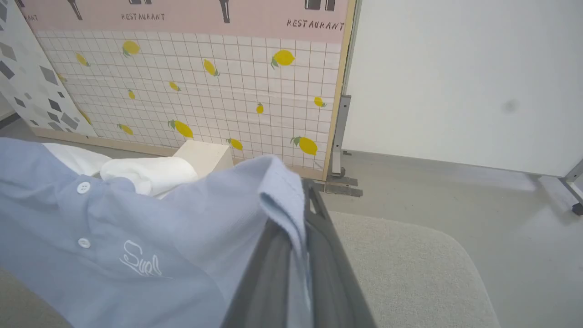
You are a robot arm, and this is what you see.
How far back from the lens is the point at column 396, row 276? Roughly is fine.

42 centimeters.

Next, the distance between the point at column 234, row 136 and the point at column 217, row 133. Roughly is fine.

8 centimeters.

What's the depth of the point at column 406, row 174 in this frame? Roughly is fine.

115 centimeters.

